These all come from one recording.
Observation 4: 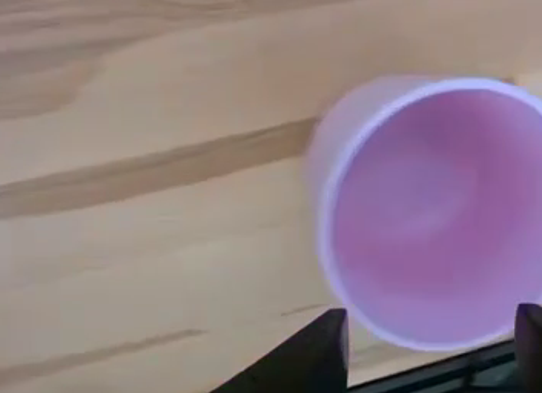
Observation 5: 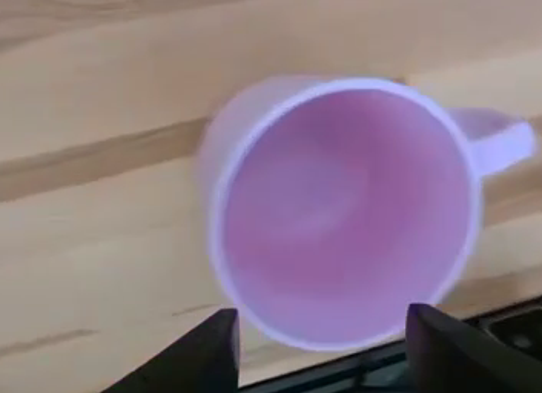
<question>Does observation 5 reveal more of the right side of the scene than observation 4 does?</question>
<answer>Yes</answer>
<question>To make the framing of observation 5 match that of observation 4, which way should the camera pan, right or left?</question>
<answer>Left</answer>
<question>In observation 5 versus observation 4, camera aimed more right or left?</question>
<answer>Right</answer>
